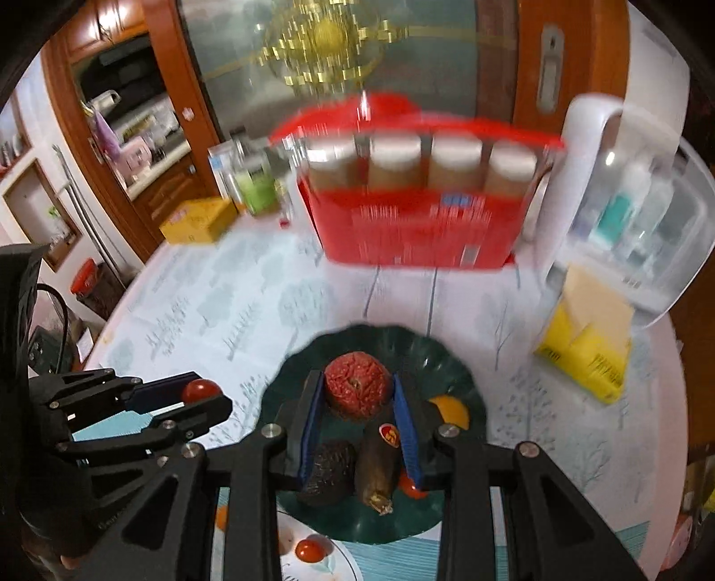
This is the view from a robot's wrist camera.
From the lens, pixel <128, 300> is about 45 centimetres away.
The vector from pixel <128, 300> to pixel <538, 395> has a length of 76 centimetres.
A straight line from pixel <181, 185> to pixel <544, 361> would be 169 centimetres long.
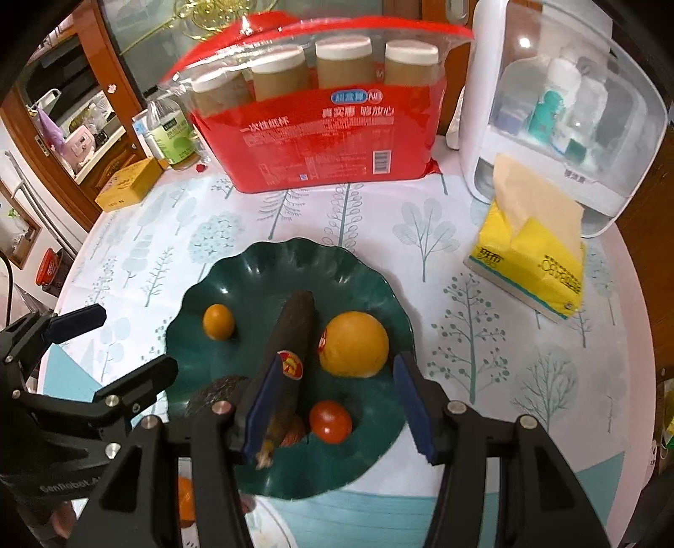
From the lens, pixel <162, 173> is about 43 centimetres away.
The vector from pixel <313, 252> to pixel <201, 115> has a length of 20 centimetres.
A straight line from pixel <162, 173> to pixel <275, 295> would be 46 centimetres long.
